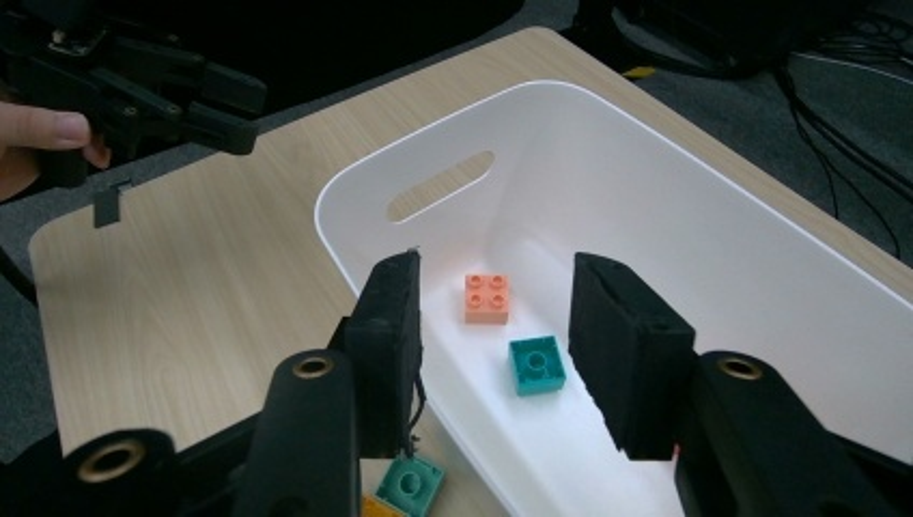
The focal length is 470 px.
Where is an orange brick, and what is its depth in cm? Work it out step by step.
Pixel: (487, 298)
Endpoints: (486, 274), (486, 324)
Size in the image = 324 - 274 = 50 px
True size: about 3.7 cm
Depth = focal length * true size / size in the image = 470 * 3.7 / 50 = 34.8 cm
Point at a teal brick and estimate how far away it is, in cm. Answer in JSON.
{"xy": [535, 362], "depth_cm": 31.6}
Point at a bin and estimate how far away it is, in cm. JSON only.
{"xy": [690, 227], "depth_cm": 26.5}
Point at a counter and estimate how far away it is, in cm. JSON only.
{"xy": [194, 313], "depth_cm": 36.5}
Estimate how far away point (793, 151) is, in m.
1.353
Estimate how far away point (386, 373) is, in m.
0.073
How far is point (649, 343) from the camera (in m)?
0.071
